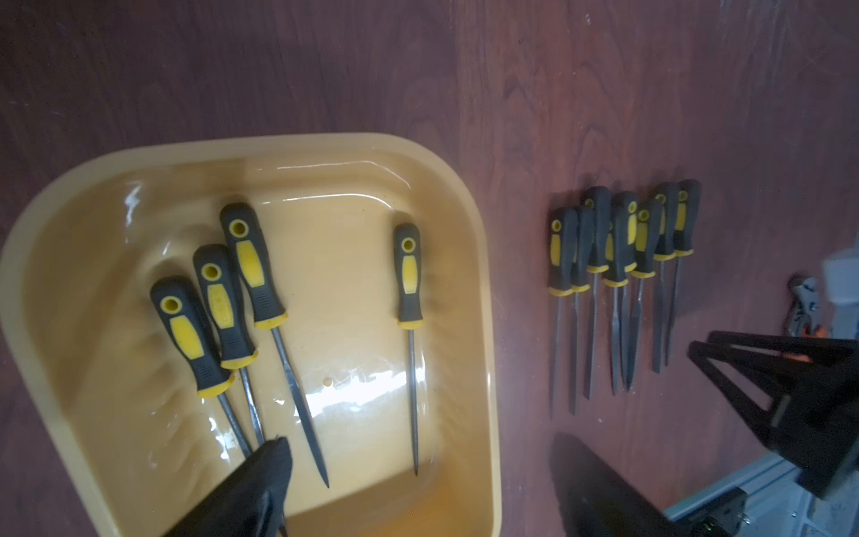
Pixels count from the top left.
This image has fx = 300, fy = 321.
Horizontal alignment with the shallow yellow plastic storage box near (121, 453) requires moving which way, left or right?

left

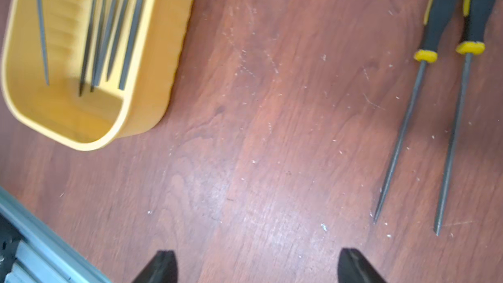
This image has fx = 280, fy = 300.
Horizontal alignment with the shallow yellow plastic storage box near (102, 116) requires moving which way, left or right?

left

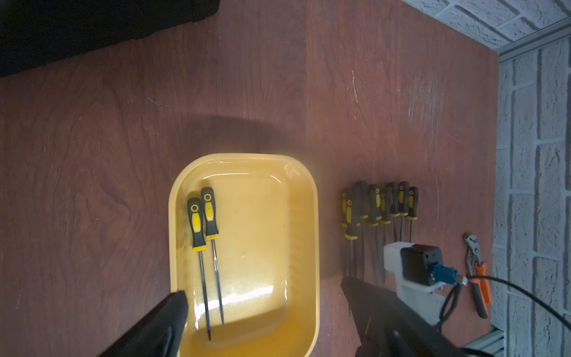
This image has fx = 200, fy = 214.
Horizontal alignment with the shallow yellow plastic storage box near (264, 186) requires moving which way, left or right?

left

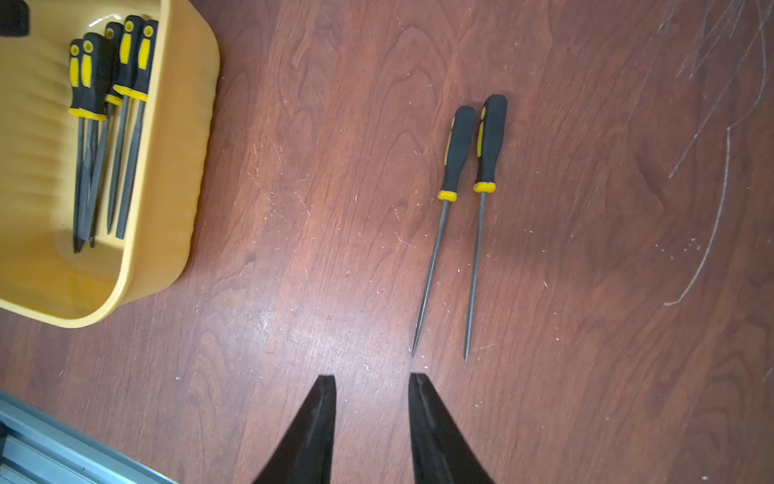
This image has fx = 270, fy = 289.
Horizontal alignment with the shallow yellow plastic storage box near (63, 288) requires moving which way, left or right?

left

